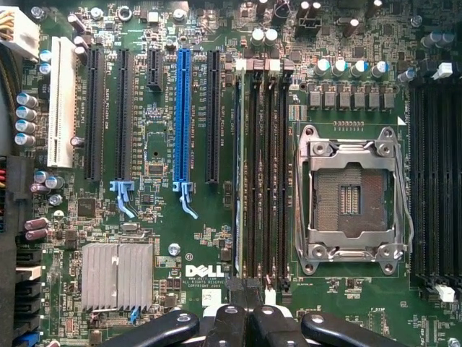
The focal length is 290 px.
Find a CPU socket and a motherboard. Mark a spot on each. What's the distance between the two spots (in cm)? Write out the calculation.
CPU socket: pixel (350, 194), depth ≈ 19.7 cm
Motherboard: pixel (206, 144), depth ≈ 19.3 cm
Gap across the image ≈ 10.5 cm
Depth gap = 19.7 - 19.3 = 0.4 cm
Straight-line distance = sqrt(gap across the image^2 + depth gap^2) = sqrt(10.5^2 + 0.4^2) = 10.5 cm
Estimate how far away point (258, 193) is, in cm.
19.6
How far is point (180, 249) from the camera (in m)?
0.20
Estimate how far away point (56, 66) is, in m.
0.18
